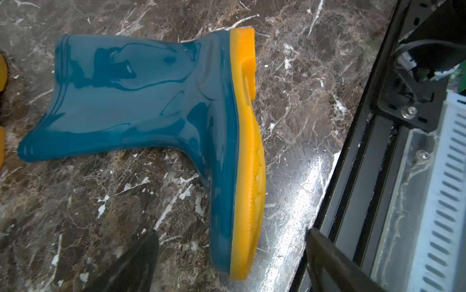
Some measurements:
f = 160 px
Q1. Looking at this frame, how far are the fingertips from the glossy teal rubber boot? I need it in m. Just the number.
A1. 0.188

